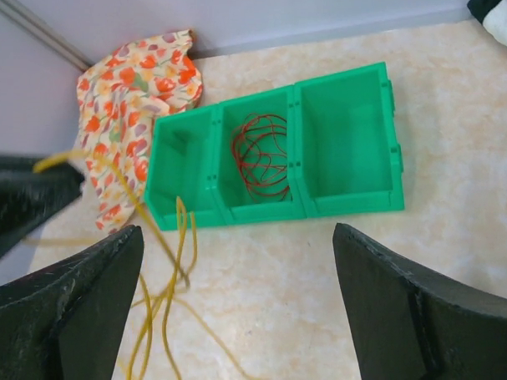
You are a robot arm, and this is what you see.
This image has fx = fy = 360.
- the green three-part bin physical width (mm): 182
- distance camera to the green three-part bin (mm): 527
